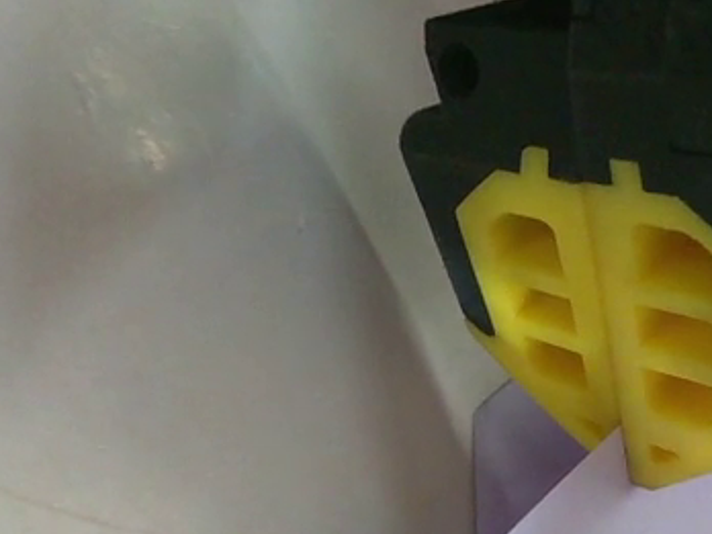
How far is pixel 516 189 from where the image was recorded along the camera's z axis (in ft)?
0.319

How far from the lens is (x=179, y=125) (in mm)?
151

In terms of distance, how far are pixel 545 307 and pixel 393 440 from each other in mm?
45

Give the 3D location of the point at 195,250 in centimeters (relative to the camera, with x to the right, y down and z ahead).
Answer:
(-2.8, -0.3, 14.2)

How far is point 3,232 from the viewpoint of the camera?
127 millimetres

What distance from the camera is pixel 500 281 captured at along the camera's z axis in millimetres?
113

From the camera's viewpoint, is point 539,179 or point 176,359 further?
point 176,359

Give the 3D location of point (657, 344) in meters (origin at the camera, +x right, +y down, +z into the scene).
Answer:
(0.037, 0.010, 0.098)

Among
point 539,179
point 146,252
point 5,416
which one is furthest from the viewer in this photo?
point 146,252

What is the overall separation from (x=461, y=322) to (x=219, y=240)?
2.05 inches

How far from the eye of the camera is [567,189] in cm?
9.1

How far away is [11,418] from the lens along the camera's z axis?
0.116m

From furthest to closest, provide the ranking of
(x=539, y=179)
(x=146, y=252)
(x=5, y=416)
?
1. (x=146, y=252)
2. (x=5, y=416)
3. (x=539, y=179)

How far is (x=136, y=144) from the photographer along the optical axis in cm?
14.5

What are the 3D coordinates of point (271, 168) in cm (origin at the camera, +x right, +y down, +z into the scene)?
(-1.6, -1.8, 15.7)

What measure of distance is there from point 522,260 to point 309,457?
2.08 inches

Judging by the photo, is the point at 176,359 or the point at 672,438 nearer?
the point at 672,438

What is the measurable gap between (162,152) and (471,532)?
0.293 feet

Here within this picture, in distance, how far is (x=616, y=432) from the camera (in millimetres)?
122

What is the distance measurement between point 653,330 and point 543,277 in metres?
0.016

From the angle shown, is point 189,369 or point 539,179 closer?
point 539,179

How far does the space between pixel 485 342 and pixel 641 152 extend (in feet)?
0.174

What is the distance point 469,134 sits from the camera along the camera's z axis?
0.321 ft
